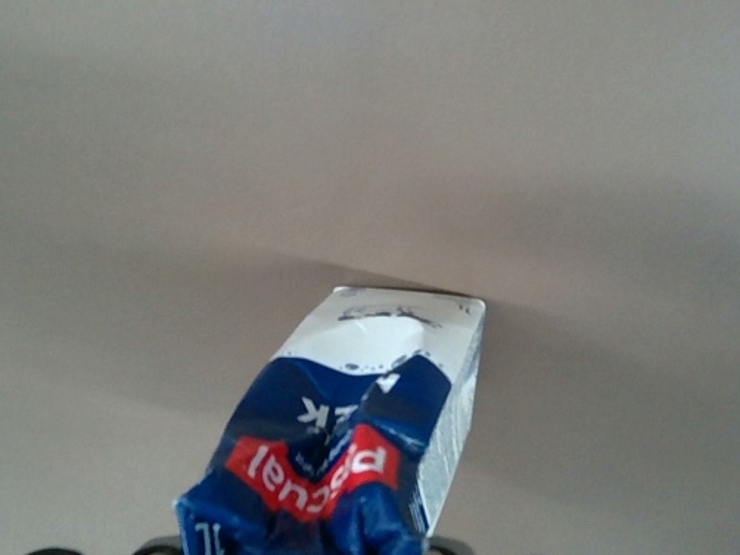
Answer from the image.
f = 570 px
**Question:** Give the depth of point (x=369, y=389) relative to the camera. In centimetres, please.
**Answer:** approx. 16 cm

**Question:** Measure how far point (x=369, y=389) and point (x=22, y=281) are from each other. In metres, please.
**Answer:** approx. 0.24 m

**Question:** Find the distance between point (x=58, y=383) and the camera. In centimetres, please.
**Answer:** approx. 33 cm

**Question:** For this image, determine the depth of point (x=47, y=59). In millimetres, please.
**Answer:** approx. 263 mm

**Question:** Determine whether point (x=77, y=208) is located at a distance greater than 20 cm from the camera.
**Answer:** yes

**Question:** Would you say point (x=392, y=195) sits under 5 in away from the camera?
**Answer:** no

